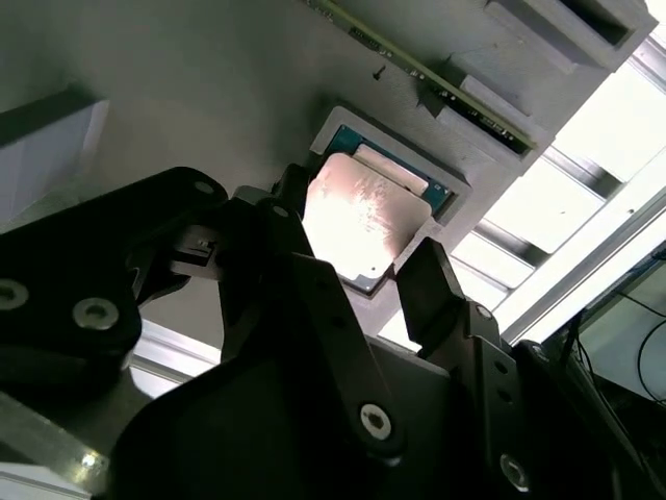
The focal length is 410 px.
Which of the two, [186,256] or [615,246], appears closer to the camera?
[186,256]

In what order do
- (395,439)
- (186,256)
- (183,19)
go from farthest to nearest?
(183,19) > (186,256) > (395,439)

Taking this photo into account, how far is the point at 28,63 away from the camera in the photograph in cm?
13.7

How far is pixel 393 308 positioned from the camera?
0.191 meters

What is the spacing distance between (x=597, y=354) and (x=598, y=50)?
1.334m

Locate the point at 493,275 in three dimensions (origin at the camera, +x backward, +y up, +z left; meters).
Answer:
(-0.189, -0.013, -0.075)

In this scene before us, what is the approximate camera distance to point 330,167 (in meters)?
0.139

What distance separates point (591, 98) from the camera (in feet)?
0.478

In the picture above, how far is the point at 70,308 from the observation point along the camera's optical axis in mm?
65

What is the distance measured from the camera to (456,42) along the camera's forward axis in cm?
13.1

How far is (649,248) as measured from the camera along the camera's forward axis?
0.179 m

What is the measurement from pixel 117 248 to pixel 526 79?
133 mm

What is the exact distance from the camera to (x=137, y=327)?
0.068 metres

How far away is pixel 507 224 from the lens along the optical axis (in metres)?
0.175

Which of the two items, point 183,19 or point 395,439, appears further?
point 183,19

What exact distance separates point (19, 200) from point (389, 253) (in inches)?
4.77

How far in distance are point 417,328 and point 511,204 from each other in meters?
0.070

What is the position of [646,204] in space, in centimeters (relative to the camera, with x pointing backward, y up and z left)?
(-16.9, 1.7, -13.0)

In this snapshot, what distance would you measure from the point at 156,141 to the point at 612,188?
0.589 ft

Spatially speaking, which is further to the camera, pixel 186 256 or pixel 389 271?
pixel 389 271

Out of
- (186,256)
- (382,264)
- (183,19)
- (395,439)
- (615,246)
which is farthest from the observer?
(615,246)

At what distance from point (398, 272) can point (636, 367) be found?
1417mm

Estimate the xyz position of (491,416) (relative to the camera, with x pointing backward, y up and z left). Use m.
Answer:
(-0.079, -0.033, -0.031)
